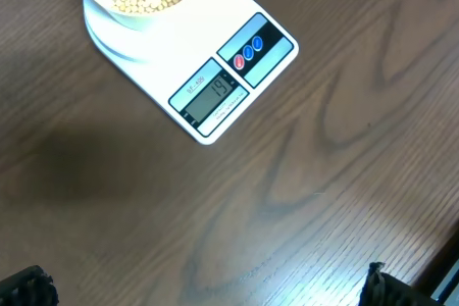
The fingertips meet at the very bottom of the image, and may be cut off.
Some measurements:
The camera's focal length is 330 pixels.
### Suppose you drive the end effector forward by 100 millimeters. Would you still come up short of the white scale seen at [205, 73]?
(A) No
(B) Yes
(B) Yes

